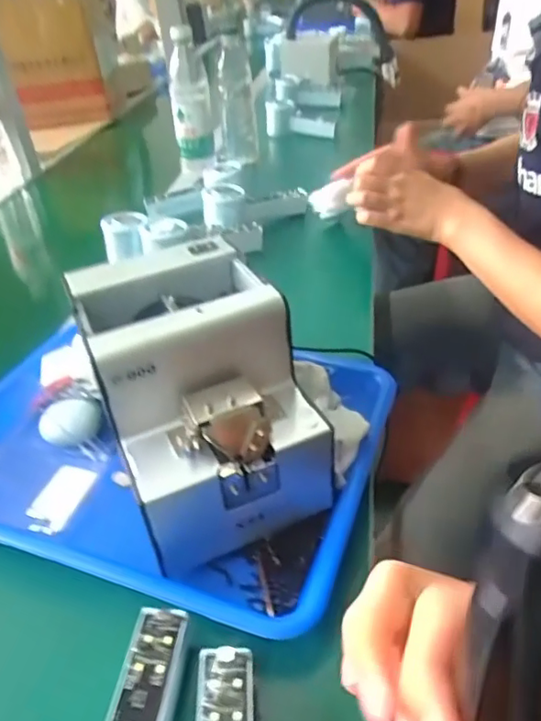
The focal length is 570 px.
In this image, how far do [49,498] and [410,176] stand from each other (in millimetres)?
488

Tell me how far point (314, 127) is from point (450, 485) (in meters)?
0.789

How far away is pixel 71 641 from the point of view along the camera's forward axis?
35.2 cm

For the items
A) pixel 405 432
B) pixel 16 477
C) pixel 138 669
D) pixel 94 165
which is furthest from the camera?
pixel 94 165

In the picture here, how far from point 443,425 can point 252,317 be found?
3.229 ft

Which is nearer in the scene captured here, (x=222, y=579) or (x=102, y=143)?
(x=222, y=579)

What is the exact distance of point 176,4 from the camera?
845 mm

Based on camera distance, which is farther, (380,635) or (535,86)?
(535,86)

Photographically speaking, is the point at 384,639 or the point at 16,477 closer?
the point at 384,639

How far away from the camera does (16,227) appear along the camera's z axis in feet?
3.586

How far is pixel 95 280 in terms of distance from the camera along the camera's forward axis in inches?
15.74

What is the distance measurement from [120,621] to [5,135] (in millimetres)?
972

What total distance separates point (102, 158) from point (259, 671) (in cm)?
142.5

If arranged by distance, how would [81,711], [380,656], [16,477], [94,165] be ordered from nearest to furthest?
[380,656] < [81,711] < [16,477] < [94,165]

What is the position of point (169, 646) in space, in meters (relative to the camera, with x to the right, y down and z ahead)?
(-0.055, 0.154, 0.307)

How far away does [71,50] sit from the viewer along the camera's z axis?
4.409 feet

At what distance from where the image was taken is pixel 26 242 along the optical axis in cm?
111.5

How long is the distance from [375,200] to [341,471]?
33.7cm

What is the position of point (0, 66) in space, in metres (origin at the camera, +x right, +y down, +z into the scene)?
(-0.476, -0.518, 1.005)

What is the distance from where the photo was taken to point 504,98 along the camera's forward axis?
128.3 centimetres

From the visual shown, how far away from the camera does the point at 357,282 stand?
87.3 cm

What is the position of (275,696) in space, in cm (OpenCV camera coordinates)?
(0.3, 18.7, 31.7)

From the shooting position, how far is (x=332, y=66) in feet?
4.828
